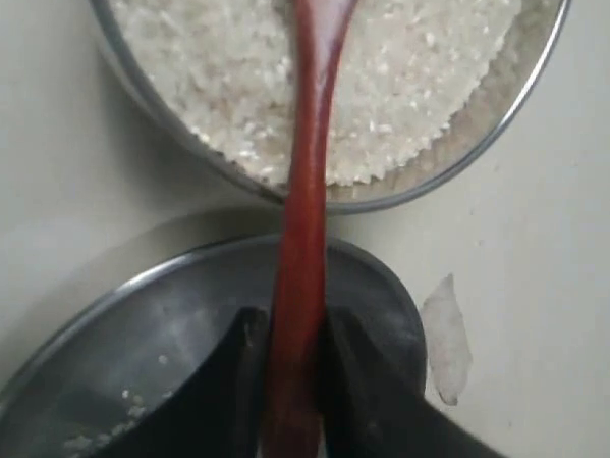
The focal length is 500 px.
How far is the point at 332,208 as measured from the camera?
0.127m

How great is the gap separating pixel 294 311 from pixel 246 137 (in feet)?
0.135

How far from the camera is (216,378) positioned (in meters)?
0.085

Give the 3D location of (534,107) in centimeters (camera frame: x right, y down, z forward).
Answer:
(11.8, -6.2, 25.9)

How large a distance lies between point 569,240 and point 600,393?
18.3cm

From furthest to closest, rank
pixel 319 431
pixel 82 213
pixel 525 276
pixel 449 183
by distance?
pixel 525 276, pixel 449 183, pixel 82 213, pixel 319 431

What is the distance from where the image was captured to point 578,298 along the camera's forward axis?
0.351m

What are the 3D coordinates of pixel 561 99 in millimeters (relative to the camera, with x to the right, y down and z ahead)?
(137, -69, 269)

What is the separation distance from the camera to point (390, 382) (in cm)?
8.5

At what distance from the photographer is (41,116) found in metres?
0.142

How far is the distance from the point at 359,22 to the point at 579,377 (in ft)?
1.222

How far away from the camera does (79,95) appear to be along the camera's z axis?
0.145m

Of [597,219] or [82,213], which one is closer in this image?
[82,213]

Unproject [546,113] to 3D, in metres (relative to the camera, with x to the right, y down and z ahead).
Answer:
(0.127, -0.061, 0.266)

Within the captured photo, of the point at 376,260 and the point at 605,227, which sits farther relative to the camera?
the point at 605,227

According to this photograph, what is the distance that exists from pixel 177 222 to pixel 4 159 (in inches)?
2.17

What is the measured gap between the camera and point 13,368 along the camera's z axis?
0.162m

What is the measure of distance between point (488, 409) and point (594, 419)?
0.552ft

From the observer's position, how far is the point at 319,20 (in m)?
0.103

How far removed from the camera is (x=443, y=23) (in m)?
0.137

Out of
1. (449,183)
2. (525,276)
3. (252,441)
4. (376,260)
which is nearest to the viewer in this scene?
(252,441)

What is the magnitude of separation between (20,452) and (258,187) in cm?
12.4
